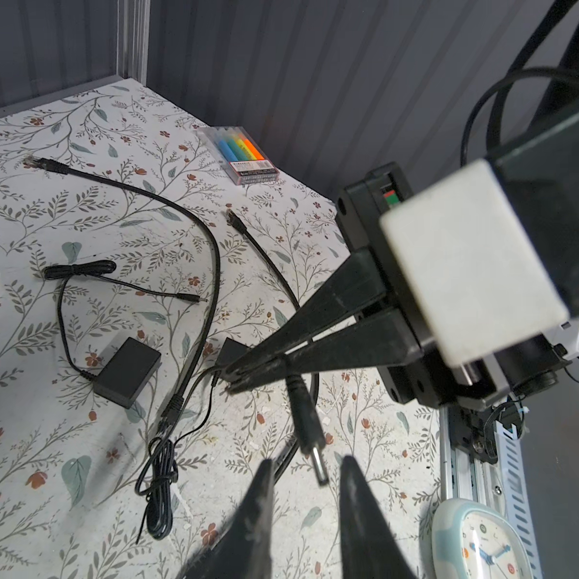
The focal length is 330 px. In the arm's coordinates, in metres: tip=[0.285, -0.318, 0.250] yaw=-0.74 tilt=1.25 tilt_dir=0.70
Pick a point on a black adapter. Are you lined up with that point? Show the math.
Black adapter: at (121, 379)
Going straight down, the gripper lands at: (304, 477)
Offset right in the image ≈ -0.093 m
Offset up in the image ≈ 0.118 m
Image right, in the arm's axes = (cos(yaw), sin(yaw)) = (cos(-0.74), sin(-0.74)) = (0.738, -0.674)
Image up, in the arm's axes = (-sin(yaw), cos(yaw)) = (0.674, 0.738)
Move = offset right × image right + offset up × image up = -0.093 × (0.738, -0.674) + 0.118 × (0.674, 0.738) = (0.011, 0.150) m
Target = tip + move = (0.285, -0.318) + (0.011, 0.150) = (0.296, -0.168) m
Distance to move = √(0.011² + 0.150²) = 0.150 m
Lined up (within 0.02 m)? 0.150 ≥ 0.02, so no
